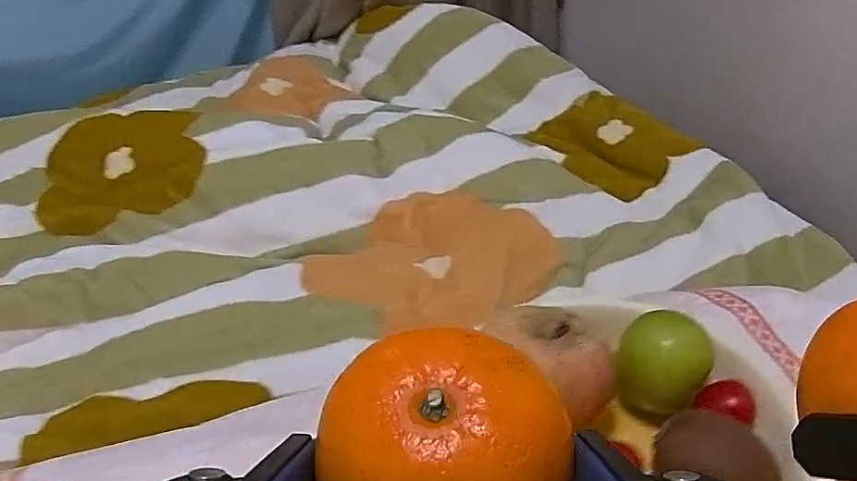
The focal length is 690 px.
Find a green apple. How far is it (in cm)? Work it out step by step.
Location: (666, 356)
Edge pixels: (635, 410), (686, 316)
Size in pixels = sqrt((686 - 635)^2 + (410 - 316)^2) = 107 px
Real size ≈ 5.5 cm
Distance from the camera = focal length * real size / size in pixels = 690 * 5.5 / 107 = 35.5 cm
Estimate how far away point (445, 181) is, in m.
0.847
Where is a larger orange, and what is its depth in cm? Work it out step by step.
Location: (445, 435)
Edge pixels: (315, 455), (571, 455)
Size in pixels = 571 - 315 = 256 px
Real size ≈ 5.2 cm
Distance from the camera = focal length * real size / size in pixels = 690 * 5.2 / 256 = 14.0 cm
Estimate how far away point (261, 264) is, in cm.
75.0
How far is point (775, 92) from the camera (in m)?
1.001
